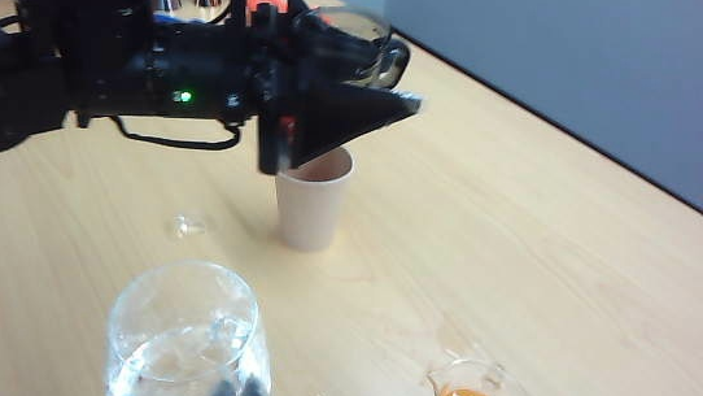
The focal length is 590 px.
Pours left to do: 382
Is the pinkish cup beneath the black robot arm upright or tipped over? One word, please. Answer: Upright
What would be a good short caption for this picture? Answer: Robot arm above cups on a table
If you want to line up with the point @ (356, 33), is it a left or a right move? Answer: right
how far ahead of the gripper tips is the point @ (356, 33) along its axis
[millimetres] Answer: 292 millimetres
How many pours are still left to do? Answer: 382 pours
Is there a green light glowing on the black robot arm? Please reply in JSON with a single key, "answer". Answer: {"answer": "yes"}
